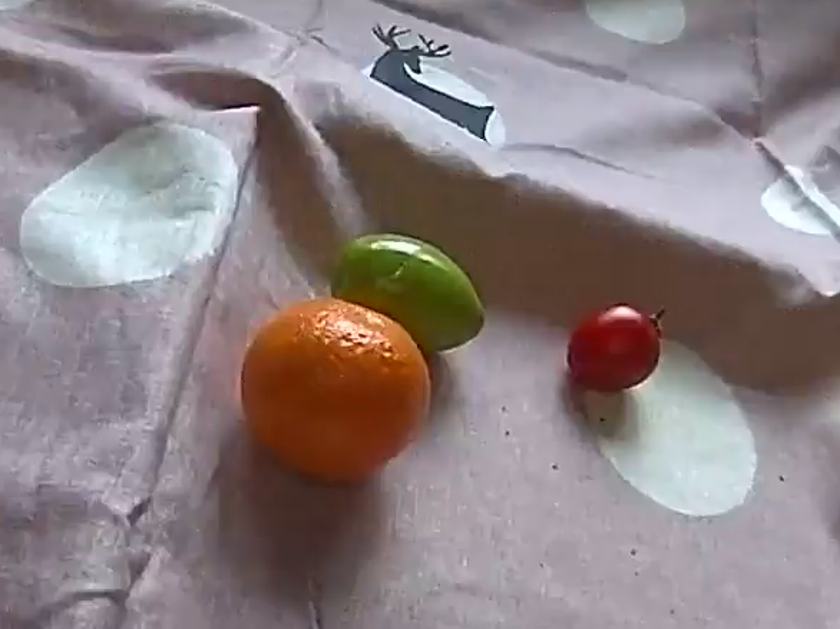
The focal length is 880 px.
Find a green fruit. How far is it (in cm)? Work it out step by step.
Pixel: (392, 274)
Edges: (346, 247), (479, 329)
Span in the image = √((479 - 346)² + (329 - 247)²) = 156 px
True span ≈ 4.6 cm
Depth = focal length × true span / span in the image = 880 × 4.6 / 156 = 25.9 cm
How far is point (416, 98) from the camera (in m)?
0.357
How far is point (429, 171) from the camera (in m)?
0.279
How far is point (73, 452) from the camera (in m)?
0.183
